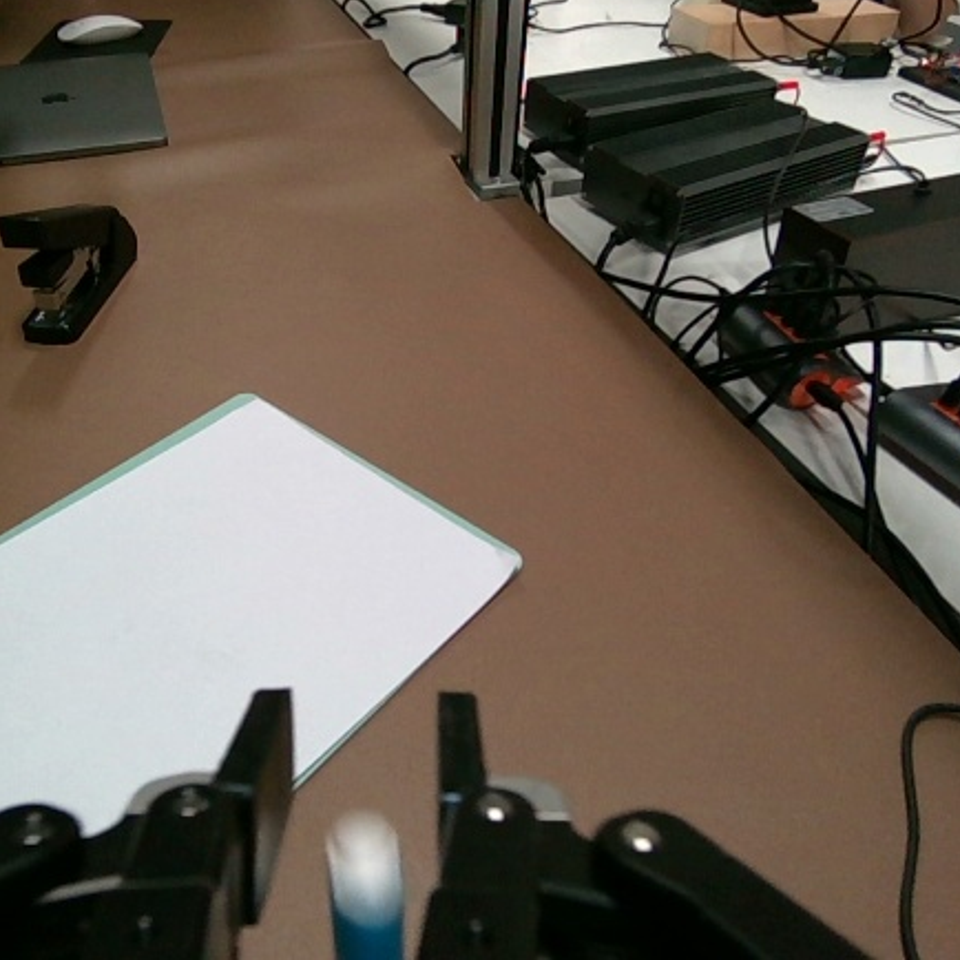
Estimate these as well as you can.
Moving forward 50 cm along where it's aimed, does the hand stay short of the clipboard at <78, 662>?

No

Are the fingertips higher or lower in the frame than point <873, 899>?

In the frame, the fingertips appear higher than point <873, 899>.

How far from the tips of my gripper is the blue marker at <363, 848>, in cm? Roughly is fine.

3 cm.

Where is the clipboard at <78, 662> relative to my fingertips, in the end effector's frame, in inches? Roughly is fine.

It's 6 in left, 3 in down and 9 in forward in the gripper's frame.

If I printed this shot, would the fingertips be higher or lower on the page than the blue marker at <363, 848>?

The fingertips are higher in the shot.

